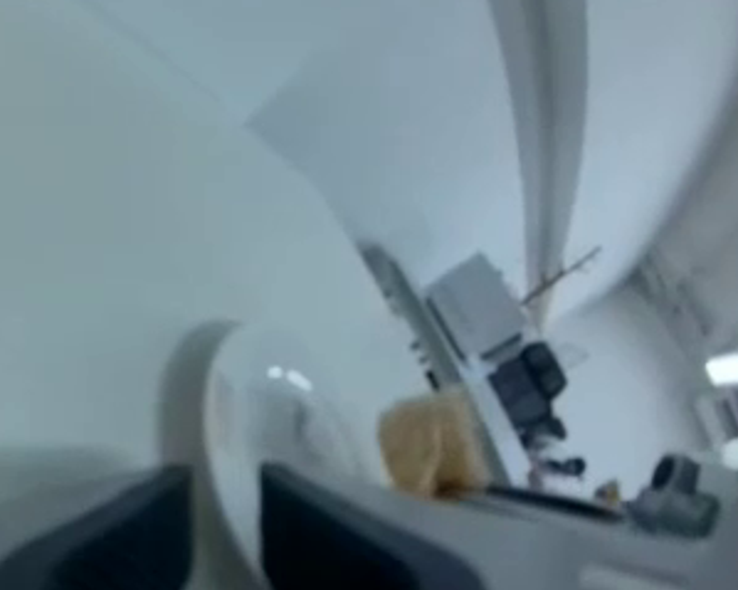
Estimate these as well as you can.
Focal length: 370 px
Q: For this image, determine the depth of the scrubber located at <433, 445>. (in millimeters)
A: 176 mm
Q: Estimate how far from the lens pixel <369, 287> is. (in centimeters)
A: 55.5 cm
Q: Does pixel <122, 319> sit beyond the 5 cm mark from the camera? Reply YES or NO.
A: YES
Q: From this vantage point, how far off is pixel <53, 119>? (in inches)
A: 5.4 in
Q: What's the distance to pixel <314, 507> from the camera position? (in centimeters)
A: 8.2 cm
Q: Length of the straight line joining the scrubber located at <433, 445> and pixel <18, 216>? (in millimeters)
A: 205 mm
